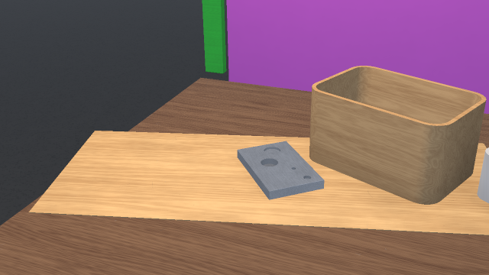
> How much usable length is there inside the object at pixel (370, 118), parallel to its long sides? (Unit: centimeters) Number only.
20.4
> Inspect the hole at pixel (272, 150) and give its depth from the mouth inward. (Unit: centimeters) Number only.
0.4
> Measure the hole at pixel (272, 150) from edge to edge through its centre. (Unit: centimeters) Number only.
2.5
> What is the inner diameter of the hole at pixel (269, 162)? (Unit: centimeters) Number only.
2.6
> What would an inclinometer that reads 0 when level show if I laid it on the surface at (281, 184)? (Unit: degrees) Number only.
1
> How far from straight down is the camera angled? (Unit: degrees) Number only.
64
